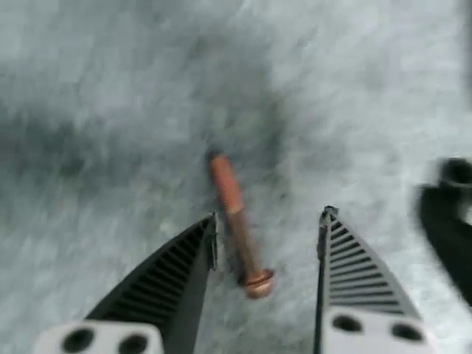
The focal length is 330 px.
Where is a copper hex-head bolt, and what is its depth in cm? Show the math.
Location: (258, 278)
Edge pixels: (223, 155), (263, 297)
Span in pixels = √((263 - 223)² + (297 - 155)²) = 148 px
True span ≈ 7.7 cm
Depth = focal length · true span / span in pixels = 330 · 7.7 / 148 = 17.2 cm
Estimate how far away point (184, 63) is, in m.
0.175
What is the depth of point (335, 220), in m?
0.106
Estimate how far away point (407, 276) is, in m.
0.218
